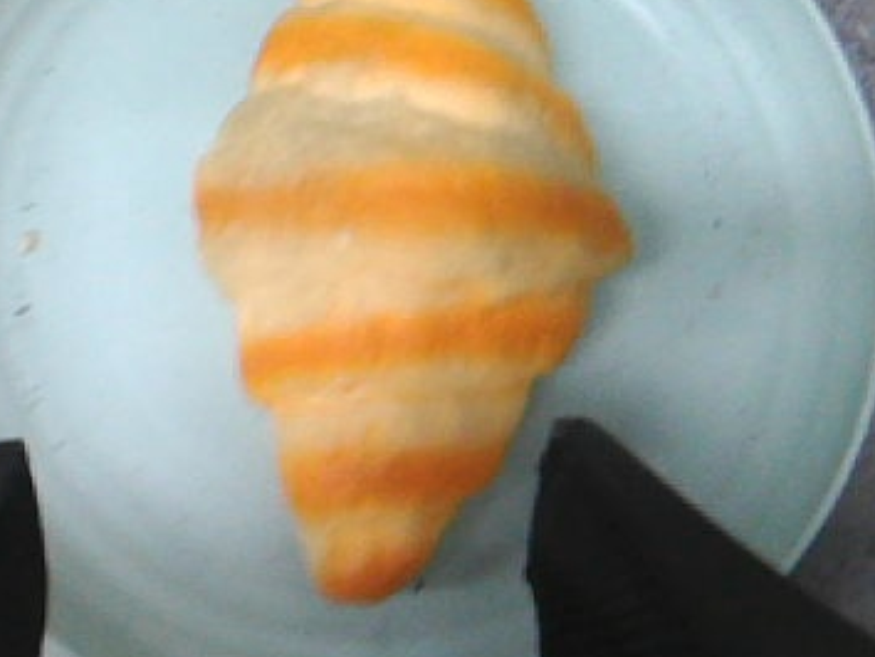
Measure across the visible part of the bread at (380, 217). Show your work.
Actual size ~ 7.8 cm
Endpoints: (215, 276), (593, 143)
Size in the image = sqrt((593 - 215)**2 + (276 - 143)**2) = 401 px
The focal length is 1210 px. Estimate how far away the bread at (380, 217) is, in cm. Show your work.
Distance from the camera = focal length * actual size / size in the image = 1210 * 7.8 / 401 = 23.5 cm
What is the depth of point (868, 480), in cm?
25.7
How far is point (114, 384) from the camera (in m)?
0.25
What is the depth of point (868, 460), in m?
0.26
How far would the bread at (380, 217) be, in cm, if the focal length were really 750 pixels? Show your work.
Distance from the camera = focal length * actual size / size in the image = 750 * 7.8 / 401 = 14.6 cm
